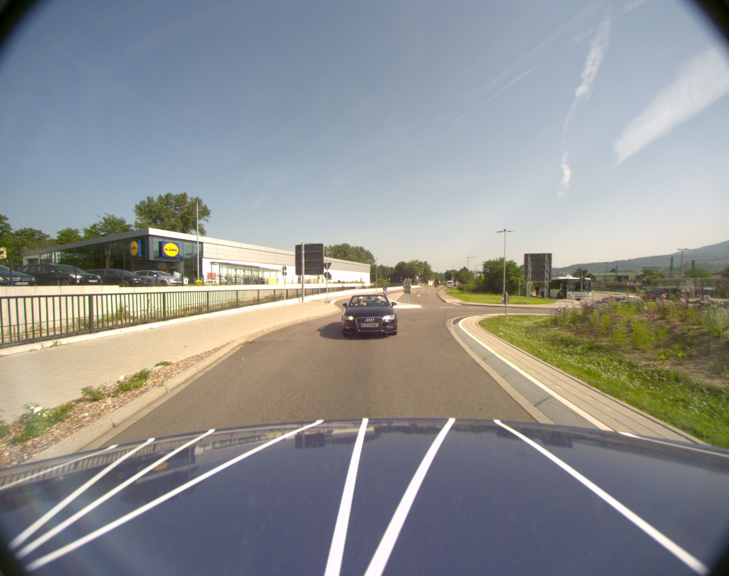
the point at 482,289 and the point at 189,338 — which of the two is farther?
the point at 482,289

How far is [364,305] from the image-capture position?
10585 millimetres

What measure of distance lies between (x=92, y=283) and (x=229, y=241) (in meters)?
25.4

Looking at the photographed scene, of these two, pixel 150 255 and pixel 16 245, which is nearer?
pixel 150 255

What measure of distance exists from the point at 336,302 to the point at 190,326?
17.9 meters

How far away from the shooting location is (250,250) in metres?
44.3

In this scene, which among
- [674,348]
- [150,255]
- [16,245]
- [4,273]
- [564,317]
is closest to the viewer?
[674,348]

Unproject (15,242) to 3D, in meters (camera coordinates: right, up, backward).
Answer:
(-70.49, 9.70, -51.47)

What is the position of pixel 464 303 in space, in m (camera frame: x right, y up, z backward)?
(12.07, -1.54, -31.43)

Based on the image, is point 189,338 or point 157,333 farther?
point 157,333

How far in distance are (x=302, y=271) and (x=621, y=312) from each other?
21.5m

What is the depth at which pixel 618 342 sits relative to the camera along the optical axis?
5.71m

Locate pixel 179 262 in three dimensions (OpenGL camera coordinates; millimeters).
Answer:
(-24705, 3735, -33913)

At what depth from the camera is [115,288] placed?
1640 cm

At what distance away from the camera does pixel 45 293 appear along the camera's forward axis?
13.0 meters

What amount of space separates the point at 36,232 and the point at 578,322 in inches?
3633

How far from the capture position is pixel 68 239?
57.1m

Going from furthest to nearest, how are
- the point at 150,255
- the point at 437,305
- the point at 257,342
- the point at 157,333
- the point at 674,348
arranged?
the point at 150,255
the point at 437,305
the point at 157,333
the point at 257,342
the point at 674,348

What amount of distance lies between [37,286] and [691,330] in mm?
24773

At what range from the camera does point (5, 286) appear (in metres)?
11.8

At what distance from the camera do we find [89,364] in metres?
5.71

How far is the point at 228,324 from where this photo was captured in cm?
1139

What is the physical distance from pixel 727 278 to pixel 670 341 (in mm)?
59426
